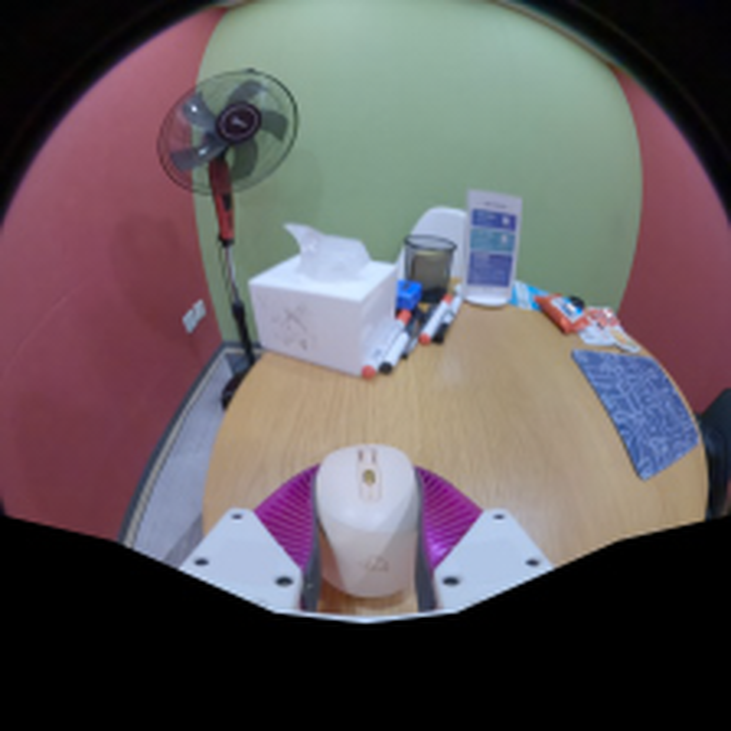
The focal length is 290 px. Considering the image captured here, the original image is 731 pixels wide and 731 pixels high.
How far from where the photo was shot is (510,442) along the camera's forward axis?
0.801 feet

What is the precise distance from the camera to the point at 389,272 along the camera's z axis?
322mm

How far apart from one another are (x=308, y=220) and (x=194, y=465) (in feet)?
3.741

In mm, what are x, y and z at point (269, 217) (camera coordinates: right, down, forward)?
(-428, -653, 1093)

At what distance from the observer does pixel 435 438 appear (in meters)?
0.252

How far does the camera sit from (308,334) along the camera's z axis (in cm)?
31.2

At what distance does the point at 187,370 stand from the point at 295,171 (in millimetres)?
1034

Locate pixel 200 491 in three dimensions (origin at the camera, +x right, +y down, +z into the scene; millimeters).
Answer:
(-630, 482, 873)

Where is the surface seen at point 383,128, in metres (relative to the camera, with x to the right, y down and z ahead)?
(0.069, -0.936, 0.837)

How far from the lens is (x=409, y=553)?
0.375 feet

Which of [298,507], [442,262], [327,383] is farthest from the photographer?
[442,262]

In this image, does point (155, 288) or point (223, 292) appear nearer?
point (155, 288)

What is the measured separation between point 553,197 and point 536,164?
177mm

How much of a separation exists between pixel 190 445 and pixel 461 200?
61.68 inches

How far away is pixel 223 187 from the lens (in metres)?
0.652

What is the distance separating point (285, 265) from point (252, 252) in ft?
3.385

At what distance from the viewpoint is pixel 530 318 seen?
44.5 centimetres

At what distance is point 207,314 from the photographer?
1.322 m

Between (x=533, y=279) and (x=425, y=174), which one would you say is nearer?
(x=425, y=174)

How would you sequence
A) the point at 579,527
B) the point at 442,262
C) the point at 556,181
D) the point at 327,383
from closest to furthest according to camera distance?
the point at 579,527 → the point at 327,383 → the point at 442,262 → the point at 556,181

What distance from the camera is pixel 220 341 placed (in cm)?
148.1

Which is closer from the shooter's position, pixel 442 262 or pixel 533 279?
pixel 442 262

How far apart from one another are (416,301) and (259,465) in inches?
12.53
